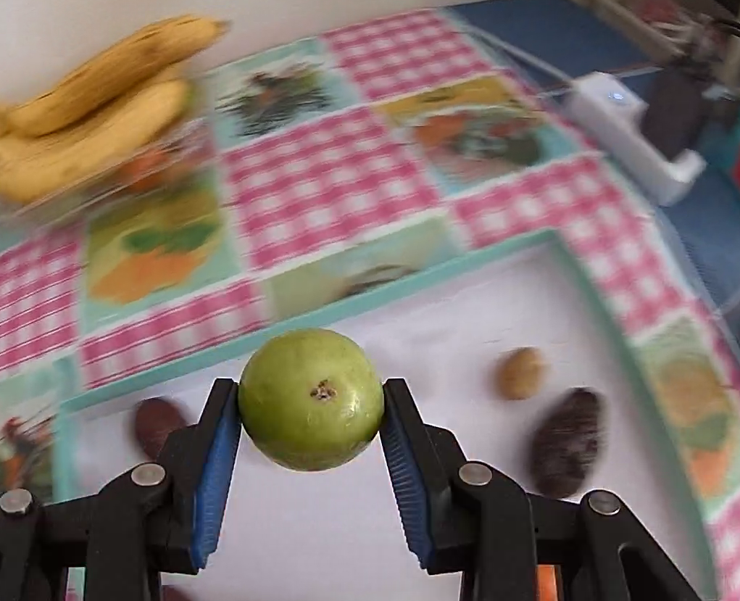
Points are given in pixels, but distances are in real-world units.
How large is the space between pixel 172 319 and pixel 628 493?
27.3 cm

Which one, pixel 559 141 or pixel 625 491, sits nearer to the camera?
pixel 625 491

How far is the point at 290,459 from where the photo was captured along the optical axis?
0.102 meters

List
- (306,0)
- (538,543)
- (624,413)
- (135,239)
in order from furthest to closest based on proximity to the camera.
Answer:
(306,0)
(135,239)
(624,413)
(538,543)

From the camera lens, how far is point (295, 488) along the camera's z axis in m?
0.201

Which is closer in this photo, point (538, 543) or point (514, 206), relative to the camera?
point (538, 543)

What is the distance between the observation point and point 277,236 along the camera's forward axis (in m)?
0.264

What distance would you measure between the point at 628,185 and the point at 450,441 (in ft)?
0.868

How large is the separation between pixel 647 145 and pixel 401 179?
0.187 metres

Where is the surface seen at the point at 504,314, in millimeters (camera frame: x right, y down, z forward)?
(74, 8, 237)

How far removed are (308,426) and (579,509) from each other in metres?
0.061

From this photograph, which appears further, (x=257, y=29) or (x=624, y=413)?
(x=257, y=29)

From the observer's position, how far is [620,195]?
265 mm

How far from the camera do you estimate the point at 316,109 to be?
33.1cm

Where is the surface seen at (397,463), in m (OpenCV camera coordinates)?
(0.007, 0.038, 0.099)

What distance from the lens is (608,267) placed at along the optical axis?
0.248 metres

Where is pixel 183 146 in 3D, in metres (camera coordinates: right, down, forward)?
(-0.117, -0.098, 0.253)

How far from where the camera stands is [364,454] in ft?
0.682

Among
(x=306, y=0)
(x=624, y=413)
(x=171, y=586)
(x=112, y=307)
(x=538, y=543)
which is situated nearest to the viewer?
(x=538, y=543)

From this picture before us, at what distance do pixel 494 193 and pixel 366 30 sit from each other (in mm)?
236

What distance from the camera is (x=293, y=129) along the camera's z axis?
322 millimetres

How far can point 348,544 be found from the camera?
0.618 ft

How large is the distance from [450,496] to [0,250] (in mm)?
404
